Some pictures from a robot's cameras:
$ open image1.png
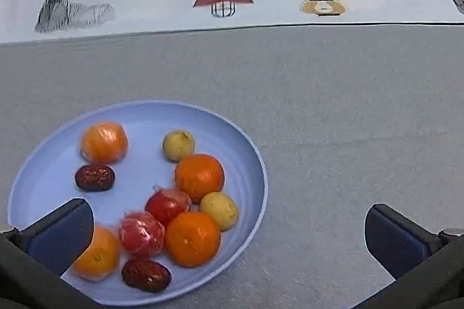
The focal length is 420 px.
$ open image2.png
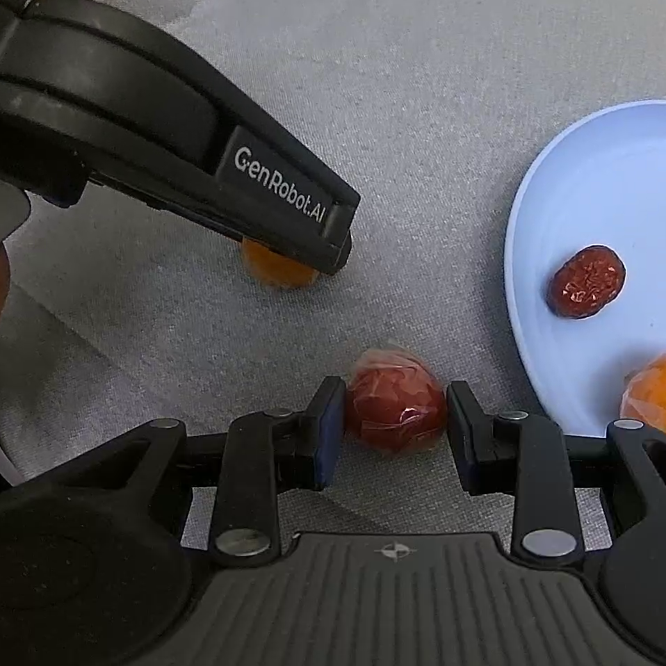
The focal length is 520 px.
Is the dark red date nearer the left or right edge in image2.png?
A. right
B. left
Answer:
A.
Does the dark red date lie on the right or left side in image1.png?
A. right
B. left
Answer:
B.
